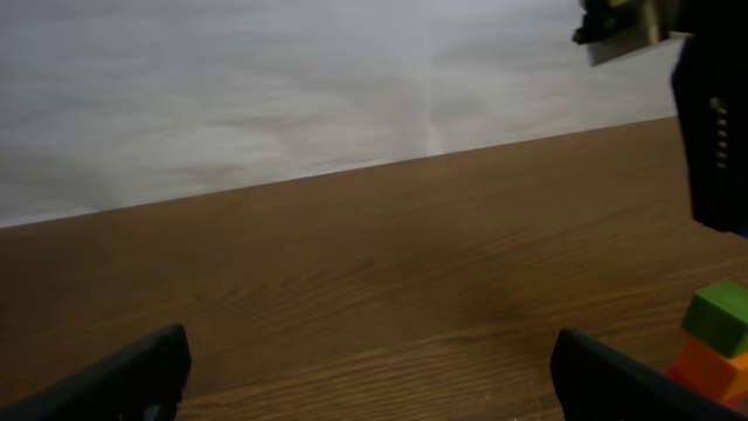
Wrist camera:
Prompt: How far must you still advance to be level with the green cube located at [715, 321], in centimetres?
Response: Approx. 10.6 centimetres.

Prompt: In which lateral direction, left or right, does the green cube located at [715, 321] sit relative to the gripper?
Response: Right.

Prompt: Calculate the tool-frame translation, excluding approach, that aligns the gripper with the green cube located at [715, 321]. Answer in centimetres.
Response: 19.3 centimetres to the right, 7.7 centimetres down.

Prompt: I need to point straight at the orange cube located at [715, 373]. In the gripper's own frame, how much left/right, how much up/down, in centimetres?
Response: 20.1 centimetres to the right, 11.1 centimetres down.

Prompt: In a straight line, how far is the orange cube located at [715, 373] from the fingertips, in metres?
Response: Approx. 0.250 metres.

